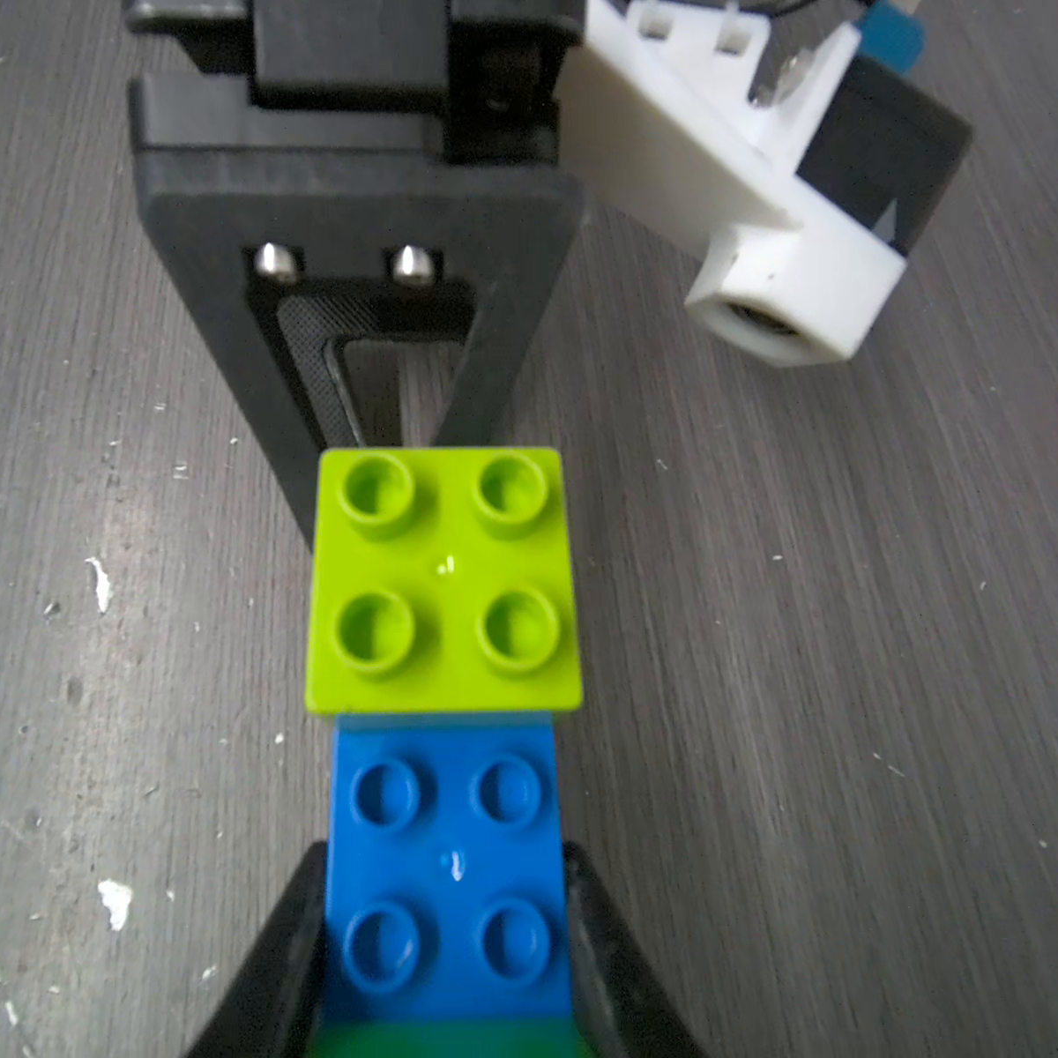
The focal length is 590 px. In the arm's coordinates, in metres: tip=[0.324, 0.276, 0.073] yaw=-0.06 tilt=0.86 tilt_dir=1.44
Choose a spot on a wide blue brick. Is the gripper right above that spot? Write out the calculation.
Wide blue brick: pixel (447, 870)
Where the gripper would land: (468, 871)
Error right in the picture ~ -0.005 m
Error up in the picture ~ 0.002 m
Picture right, in the arm's axes = (cos(yaw), sin(yaw)) = (cos(-0.06), sin(-0.06)) = (0.998, -0.060)
Picture up, in the arm's axes = (-sin(yaw), cos(yaw)) = (0.060, 0.998)
Move = error right * picture right + error up * picture up = -0.005 * (0.998, -0.060) + 0.002 * (0.060, 0.998) = (-0.005, 0.002) m
New position = tip + move = (0.324, 0.276) + (-0.005, 0.002) = (0.319, 0.278) m
Length of the move = sqrt((-0.005)**2 + 0.002**2) = 0.005 m
Lined up (within 0.02 m)? 0.005 < 0.02, so yes
